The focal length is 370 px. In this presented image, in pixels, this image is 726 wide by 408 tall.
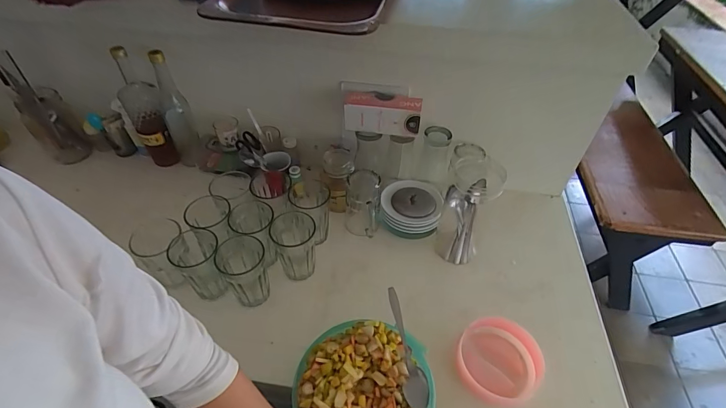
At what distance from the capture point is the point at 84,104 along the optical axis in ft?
2.738

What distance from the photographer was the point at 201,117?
2.765ft

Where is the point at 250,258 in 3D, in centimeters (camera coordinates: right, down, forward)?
(-19.3, 9.4, 63.6)

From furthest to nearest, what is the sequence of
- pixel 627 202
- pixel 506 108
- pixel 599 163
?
pixel 599 163, pixel 627 202, pixel 506 108

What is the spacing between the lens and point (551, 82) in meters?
0.723

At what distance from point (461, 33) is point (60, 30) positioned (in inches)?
31.41

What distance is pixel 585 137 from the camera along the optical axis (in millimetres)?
800

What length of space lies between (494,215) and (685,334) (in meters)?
1.261

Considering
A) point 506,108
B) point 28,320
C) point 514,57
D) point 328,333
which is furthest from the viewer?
point 506,108

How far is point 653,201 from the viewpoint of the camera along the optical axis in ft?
4.306

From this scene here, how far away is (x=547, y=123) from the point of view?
0.788 m

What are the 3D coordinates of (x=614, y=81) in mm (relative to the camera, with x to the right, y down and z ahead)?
(476, -232, 701)

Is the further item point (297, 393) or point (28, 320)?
point (297, 393)

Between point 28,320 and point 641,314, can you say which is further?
point 641,314

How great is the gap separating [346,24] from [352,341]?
1.595 feet

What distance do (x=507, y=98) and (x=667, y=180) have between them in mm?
969

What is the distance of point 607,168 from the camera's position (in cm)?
144.7

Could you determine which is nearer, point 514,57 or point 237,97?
point 514,57

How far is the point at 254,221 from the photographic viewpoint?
694 millimetres

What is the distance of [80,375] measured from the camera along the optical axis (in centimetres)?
18.4

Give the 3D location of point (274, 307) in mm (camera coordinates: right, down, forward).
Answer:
(-159, 186, 668)

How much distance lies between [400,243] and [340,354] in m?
0.299

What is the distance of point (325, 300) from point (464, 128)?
1.581 ft
